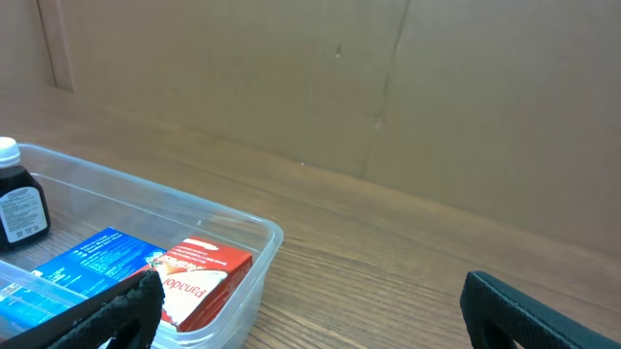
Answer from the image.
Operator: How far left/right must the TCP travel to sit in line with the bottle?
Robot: Left: 0.294m
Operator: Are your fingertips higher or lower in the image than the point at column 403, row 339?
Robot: Higher
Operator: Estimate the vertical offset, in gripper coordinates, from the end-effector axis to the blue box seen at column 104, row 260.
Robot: Down: 0.125m
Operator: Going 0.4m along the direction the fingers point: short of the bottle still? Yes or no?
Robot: No
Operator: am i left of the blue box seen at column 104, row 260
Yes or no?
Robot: No
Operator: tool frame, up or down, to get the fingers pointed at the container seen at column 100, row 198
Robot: Down
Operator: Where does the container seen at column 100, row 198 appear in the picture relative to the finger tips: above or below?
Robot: Above
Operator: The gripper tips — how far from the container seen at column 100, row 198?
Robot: 0.326m
